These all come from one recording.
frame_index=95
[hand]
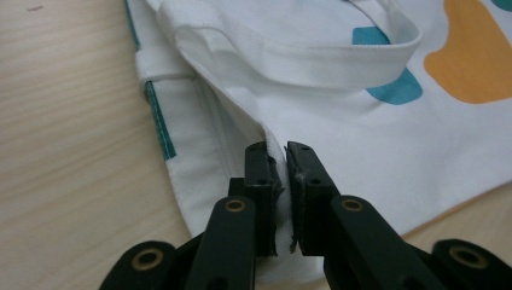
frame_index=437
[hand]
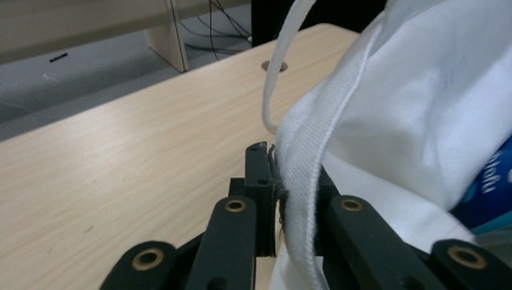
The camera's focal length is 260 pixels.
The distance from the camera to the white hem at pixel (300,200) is 8.0 cm.
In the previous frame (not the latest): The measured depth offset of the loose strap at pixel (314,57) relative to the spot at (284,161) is 8.6 cm.
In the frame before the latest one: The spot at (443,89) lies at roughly 21.6 cm from the camera.
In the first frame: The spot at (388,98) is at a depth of 19.4 cm.
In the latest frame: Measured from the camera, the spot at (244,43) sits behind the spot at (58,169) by 159.4 cm.
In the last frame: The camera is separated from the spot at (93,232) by 24.9 cm.
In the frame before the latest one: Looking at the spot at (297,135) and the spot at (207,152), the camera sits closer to the spot at (207,152).
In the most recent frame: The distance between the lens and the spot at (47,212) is 26.5 cm.
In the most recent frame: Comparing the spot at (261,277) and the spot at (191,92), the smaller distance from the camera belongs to the spot at (261,277).
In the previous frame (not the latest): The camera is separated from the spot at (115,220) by 11.8 cm.
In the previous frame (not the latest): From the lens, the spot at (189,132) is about 13.2 cm away.
